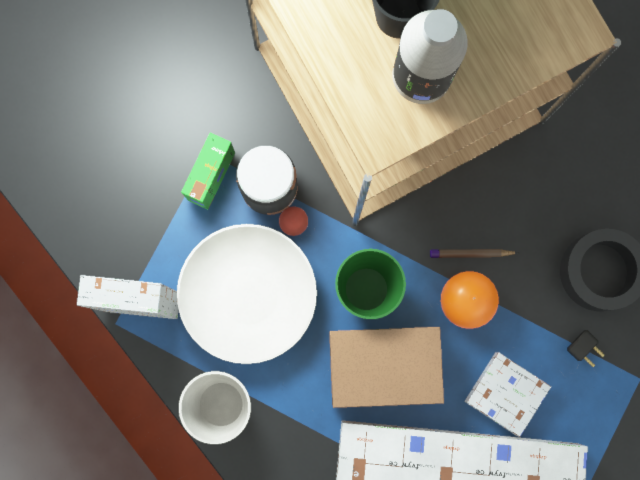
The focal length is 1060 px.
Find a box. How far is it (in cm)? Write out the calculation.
Pixel: (507, 394)
Opposite edges: (480, 376), (535, 411)
Span in the image = sqrt((535 - 480)^2 + (411 - 376)^2) = 65 px
True span ≈ 8.7 cm
Depth = focal length * true span / span in the image = 1060 * 8.7 / 65 = 141.9 cm
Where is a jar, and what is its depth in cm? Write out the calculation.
Pixel: (267, 180)
Opposite edges: (241, 193), (294, 166)
Span in the image = sqrt((294 - 241)^2 + (193 - 166)^2) = 59 px
True span ≈ 7.7 cm
Depth = focal length * true span / span in the image = 1060 * 7.7 / 59 = 138.3 cm
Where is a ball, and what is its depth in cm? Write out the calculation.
Pixel: (293, 221)
Opposite edges: (279, 221), (307, 221)
Span in the image = 307 - 279 = 28 px
True span ≈ 3.8 cm
Depth = focal length * true span / span in the image = 1060 * 3.8 / 28 = 143.9 cm
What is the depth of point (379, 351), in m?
1.37
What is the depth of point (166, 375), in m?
1.44
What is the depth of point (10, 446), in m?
1.59
